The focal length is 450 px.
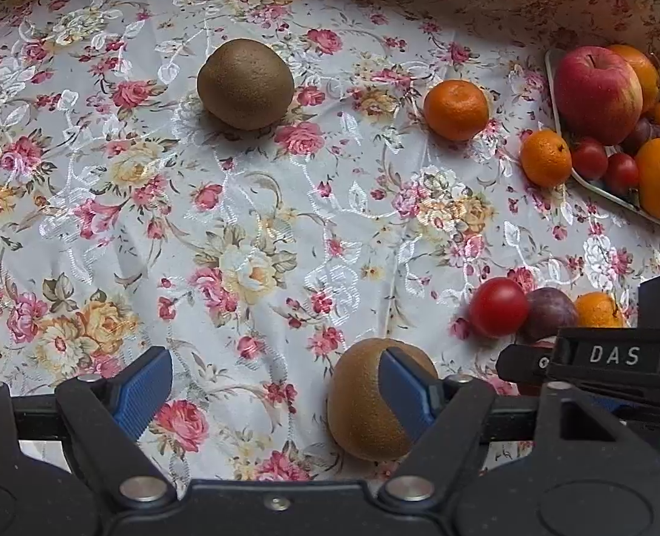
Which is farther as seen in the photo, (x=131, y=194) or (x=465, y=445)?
(x=131, y=194)

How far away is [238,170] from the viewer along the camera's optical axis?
0.244 metres

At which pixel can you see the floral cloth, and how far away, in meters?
(92,193), 0.218 meters

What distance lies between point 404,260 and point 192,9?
22.4 cm

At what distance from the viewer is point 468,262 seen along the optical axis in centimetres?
26.6

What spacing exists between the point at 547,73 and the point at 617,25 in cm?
9.2

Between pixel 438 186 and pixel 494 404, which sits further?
pixel 438 186

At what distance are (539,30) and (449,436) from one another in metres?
0.398

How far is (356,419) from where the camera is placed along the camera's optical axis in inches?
7.47

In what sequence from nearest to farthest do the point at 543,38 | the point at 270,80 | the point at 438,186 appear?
the point at 270,80 → the point at 438,186 → the point at 543,38

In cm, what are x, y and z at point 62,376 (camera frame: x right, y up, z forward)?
(-12.9, -5.5, 18.9)

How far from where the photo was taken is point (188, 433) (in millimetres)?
200

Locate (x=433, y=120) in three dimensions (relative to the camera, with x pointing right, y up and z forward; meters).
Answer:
(0.068, 0.093, 0.274)

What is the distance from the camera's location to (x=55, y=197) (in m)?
0.212

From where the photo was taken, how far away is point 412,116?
0.942 ft

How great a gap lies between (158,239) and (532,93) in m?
0.306

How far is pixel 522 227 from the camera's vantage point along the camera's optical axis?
28.5 cm

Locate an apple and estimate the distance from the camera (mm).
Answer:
[596, 94], 271 mm

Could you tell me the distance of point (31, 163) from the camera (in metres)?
0.213
